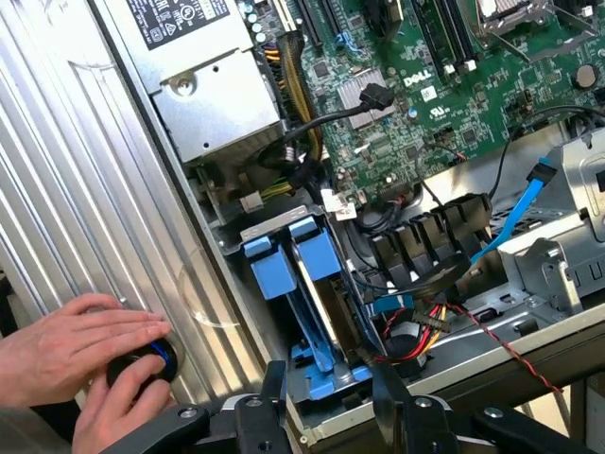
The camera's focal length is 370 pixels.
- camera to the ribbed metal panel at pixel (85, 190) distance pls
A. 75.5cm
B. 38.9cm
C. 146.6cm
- B.
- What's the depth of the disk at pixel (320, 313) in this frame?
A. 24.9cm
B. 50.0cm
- A.
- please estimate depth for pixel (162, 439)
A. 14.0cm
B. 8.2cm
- B.
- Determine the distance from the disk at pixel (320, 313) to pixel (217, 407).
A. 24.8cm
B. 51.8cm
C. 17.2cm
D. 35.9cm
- A.
